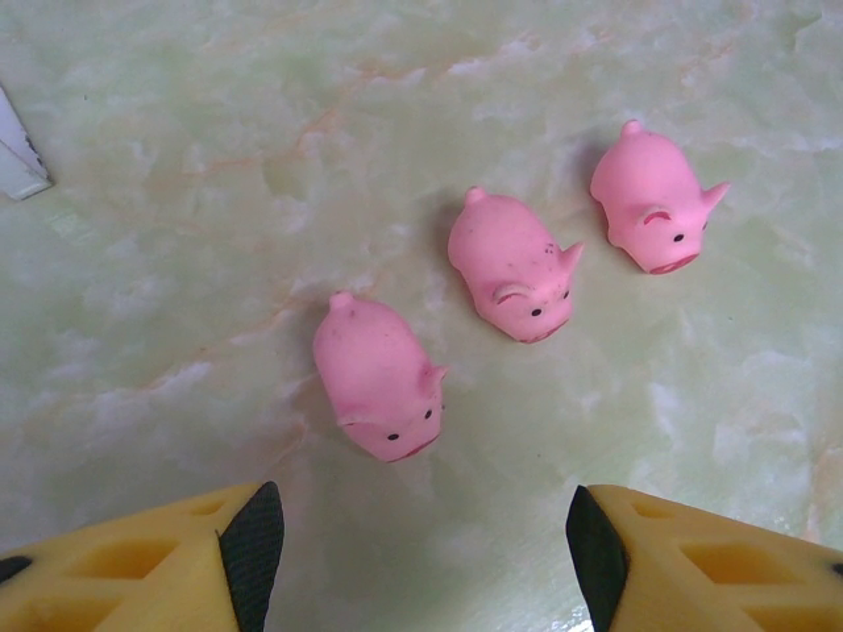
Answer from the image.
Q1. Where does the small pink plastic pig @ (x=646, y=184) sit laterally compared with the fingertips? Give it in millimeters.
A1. It's 69 mm right.

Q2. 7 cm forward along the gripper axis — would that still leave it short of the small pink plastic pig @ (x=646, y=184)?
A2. Yes.

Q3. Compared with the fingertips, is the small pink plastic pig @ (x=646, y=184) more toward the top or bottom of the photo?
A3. The small pink plastic pig @ (x=646, y=184) is closer to the top edge than the fingertips.

